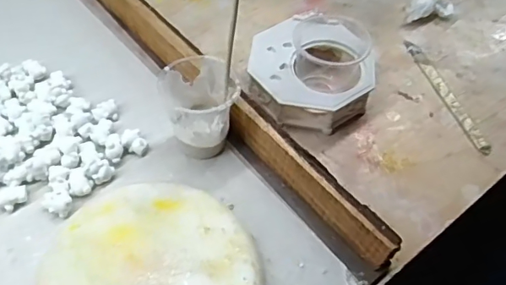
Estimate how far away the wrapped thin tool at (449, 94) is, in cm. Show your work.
Opposite edges: (406, 40), (488, 154)
Physical size parallel to the image plane ≈ 13.8 cm
Apparent size = √((488 - 406)² + (154 - 40)²) = 140 px
Focal length ≈ 490 px
Depth = focal length × physical size / apparent size = 490 × 13.8 / 140 = 48.3 cm
